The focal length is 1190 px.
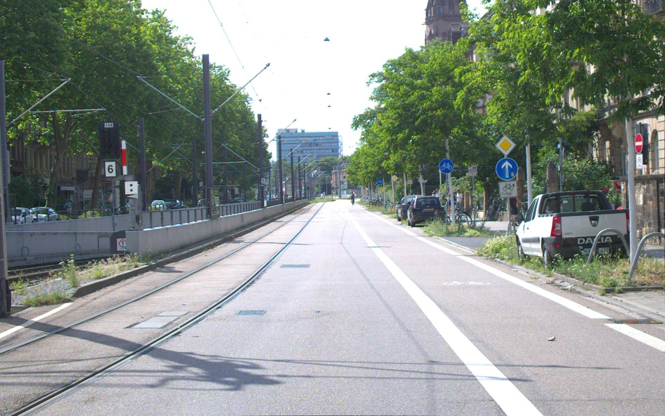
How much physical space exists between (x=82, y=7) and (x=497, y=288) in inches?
2064

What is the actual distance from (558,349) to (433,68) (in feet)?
123

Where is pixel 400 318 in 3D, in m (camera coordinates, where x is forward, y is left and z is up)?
(14.80, -0.88, -1.42)

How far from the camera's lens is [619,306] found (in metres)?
16.2

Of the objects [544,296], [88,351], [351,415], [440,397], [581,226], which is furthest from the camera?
[581,226]

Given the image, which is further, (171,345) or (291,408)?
(171,345)

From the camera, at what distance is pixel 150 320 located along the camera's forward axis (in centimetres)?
1479

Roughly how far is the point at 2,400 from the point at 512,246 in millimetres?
22006

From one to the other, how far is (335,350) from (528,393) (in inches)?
118

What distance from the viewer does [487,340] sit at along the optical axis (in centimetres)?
1258

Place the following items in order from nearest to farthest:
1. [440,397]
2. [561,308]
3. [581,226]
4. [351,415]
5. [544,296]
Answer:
1. [351,415]
2. [440,397]
3. [561,308]
4. [544,296]
5. [581,226]

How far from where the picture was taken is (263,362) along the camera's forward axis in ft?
35.8

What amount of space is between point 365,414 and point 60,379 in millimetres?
3010

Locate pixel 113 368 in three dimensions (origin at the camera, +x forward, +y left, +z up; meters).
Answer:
(10.49, 1.91, -1.45)

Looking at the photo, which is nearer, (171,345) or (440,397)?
(440,397)

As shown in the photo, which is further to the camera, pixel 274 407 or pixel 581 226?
pixel 581 226

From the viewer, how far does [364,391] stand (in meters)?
9.20

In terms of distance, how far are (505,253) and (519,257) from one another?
1530mm

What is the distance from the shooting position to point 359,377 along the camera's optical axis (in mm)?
9925

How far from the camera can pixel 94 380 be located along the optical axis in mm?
9860

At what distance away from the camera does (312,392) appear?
30.2ft

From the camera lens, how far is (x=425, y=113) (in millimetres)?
48206

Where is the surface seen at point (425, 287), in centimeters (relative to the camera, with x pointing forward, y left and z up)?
(1990, -160, -139)
